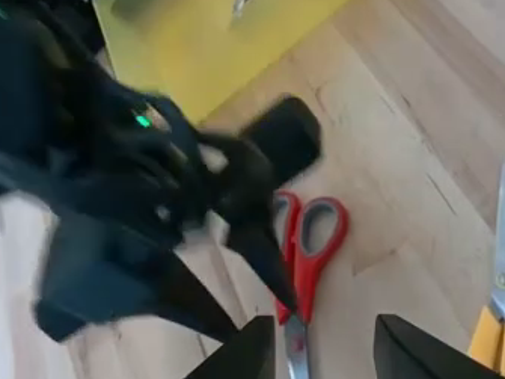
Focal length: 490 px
> Switching this landscape shot to portrait by rotating it 90 degrees to the left, is the yellow-handled scissors near (501, 334) above or below the red-handled scissors near (306, 252)?
above
> Passing an item from the spot of the red-handled scissors near (306, 252) to the spot of the yellow-handled scissors near (501, 334), which image direction does it move: right or left?
right
> A curtain is raised over the photo from its bottom edge. Which of the yellow-handled scissors near (501, 334) or the red-handled scissors near (306, 252) gets covered first?
the yellow-handled scissors
